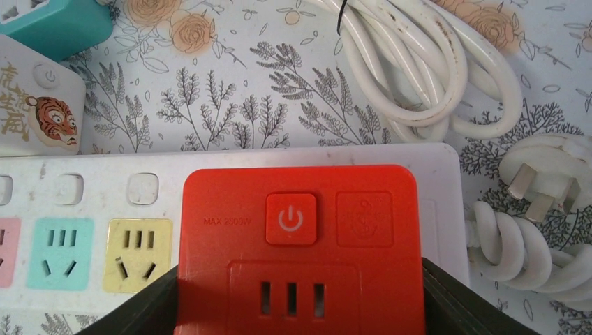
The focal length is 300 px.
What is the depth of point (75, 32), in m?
0.187
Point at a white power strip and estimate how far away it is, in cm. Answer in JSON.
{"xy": [46, 181], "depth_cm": 14.9}
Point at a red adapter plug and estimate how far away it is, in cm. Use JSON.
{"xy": [301, 254], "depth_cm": 6.9}
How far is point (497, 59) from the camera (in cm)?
12.1
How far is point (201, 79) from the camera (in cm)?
18.3
